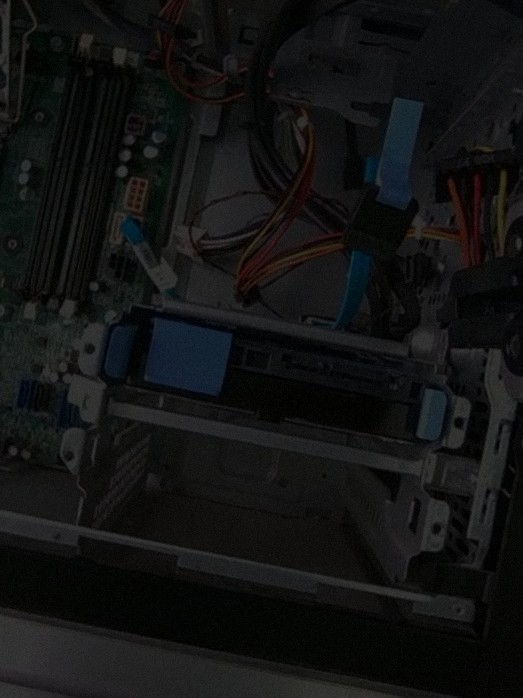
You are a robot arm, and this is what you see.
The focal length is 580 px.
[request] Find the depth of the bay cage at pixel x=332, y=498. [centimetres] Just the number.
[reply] 34.5
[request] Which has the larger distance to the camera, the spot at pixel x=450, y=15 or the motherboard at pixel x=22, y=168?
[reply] motherboard at pixel x=22, y=168
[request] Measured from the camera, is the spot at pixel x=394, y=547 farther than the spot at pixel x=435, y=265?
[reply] no
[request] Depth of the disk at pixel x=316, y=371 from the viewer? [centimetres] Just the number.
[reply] 19.7
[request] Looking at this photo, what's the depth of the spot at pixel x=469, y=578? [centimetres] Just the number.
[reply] 18.3
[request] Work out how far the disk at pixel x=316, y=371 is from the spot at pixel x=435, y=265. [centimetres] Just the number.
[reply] 12.5
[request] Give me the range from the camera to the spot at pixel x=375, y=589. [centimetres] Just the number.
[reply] 18.3
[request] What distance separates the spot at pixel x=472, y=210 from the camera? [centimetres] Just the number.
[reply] 17.5
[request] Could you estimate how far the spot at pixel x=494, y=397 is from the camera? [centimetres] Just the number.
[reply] 18.3
